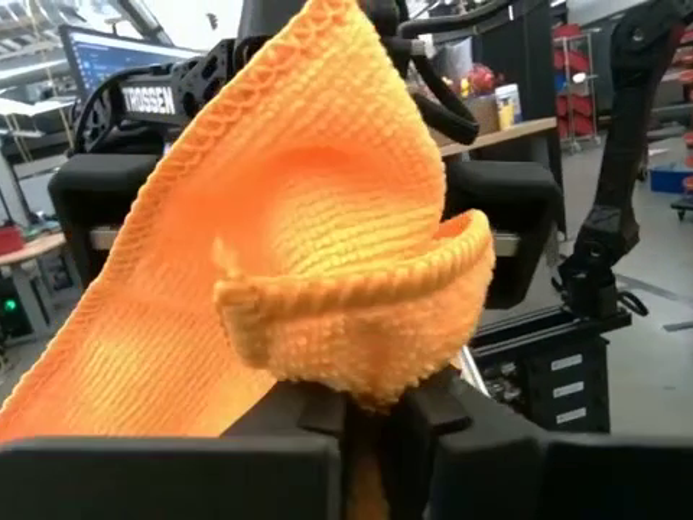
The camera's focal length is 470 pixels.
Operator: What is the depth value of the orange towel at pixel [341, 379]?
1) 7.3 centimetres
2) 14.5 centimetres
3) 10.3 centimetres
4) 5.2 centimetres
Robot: 1)
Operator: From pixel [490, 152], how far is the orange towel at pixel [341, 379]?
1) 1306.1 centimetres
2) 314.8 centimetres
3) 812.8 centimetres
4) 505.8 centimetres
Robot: 2)
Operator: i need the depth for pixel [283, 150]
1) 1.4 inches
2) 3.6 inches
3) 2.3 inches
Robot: 2)
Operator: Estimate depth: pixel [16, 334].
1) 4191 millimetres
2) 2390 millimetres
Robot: 1)
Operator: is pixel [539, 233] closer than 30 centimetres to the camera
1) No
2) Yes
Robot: 2)
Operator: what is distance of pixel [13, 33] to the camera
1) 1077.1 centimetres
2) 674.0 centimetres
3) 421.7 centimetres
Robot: 3)
